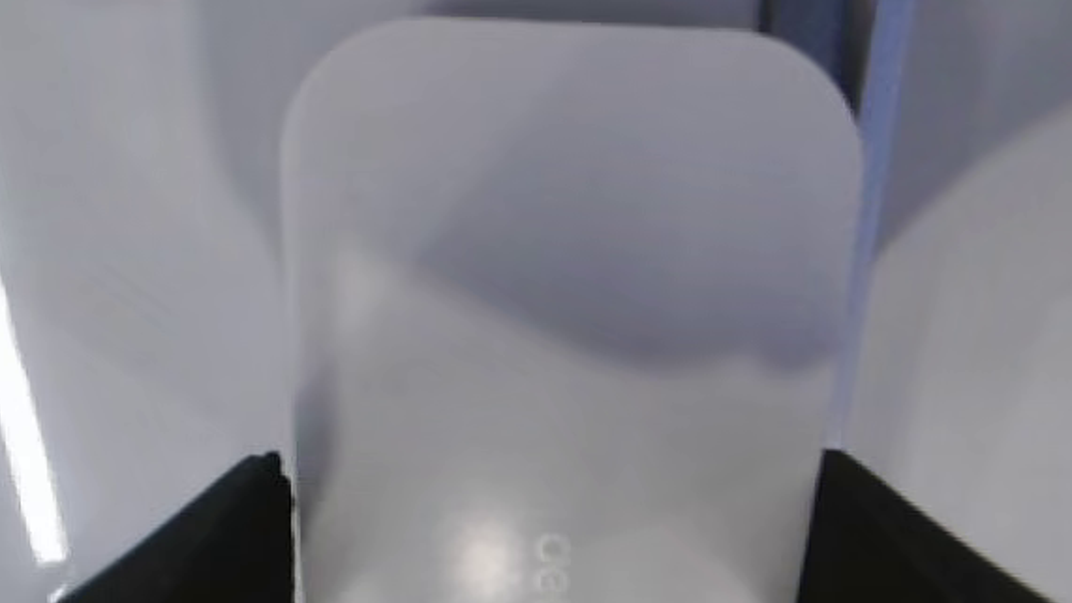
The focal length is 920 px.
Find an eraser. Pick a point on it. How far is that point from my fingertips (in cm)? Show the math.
Where the fingertips would meet: at (536, 510), depth ~ 12.1 cm
Eraser: at (562, 389), depth ~ 10.5 cm
Forward = object depth - fingertip depth = 10.5 - 12.1 = -1.6 cm
Right of the fingertips ~ 0.3 cm
Down from the fingertips ~ -1.7 cm
Straight-line distance = sqrt(forward**2 + right**2 + down**2) = sqrt((-1.6)**2 + 0.3**2 + (-1.7)**2) = 2.4 cm
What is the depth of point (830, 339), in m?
0.103
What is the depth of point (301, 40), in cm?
12.5
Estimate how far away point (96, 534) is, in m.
0.161
